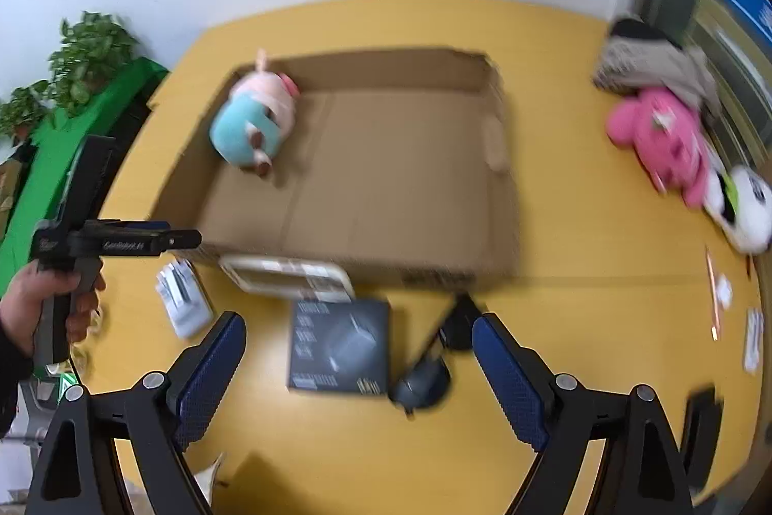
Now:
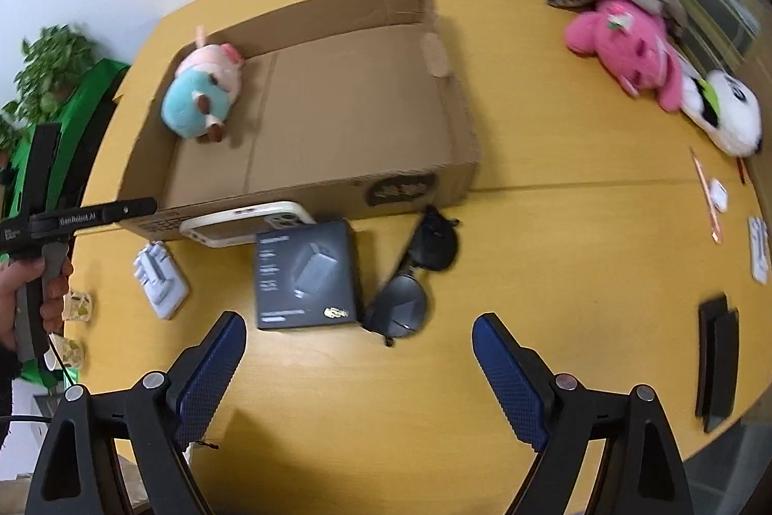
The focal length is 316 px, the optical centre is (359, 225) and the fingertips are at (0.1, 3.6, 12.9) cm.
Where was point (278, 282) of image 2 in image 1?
[314, 352]
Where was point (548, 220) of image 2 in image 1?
[568, 314]
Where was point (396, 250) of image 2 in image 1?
[427, 328]
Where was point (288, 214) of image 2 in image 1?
[329, 279]
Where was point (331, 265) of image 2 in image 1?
[369, 343]
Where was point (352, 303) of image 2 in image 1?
[385, 379]
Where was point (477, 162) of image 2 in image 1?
[514, 265]
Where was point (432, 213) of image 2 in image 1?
[466, 302]
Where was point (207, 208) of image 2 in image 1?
[248, 252]
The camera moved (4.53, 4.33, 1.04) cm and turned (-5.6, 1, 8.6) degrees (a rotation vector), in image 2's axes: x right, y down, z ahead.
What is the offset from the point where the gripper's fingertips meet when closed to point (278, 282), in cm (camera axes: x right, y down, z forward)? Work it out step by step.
Match in image 1: (314, 352)
Lens distortion: small
Without the rotation = (314, 352) rotated by (5.6, -1, -8.6) degrees = (327, 323)
Disparity in x = 327 - 278 = 49 px
Pixels from centre = 327 - 359 = -32 px
Depth = (focal length × move right - pixels from centre × move ahead) / disparity = (316 × 4.53 - (-32) × 1.04) / 49 = (1431.48 - (-33.28)) / 49 = 1464.76 / 49 = 29.9 cm
Right of the camera ≈ -7.9 cm
Down from the camera ≈ 5.5 cm
Offset = (right, down, depth) - fingertips = (-7.9, 5.5, 29.9) - (0.1, 3.6, 12.9) = (-8.0, 1.9, 17.0) cm
Would the fingertips close on that exact spot? no
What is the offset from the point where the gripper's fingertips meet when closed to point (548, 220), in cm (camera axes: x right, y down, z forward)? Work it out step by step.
Match in image 1: (568, 314)
Lens distortion: too large to triangulate
Depth ≈ 29.8 cm
Right of the camera ≈ 20.5 cm
Down from the camera ≈ -0.6 cm
Offset = (right, down, depth) - fingertips = (20.5, -0.6, 29.8) - (0.1, 3.6, 12.9) = (20.4, -4.2, 16.9) cm
Would the fingertips close on that exact spot? no
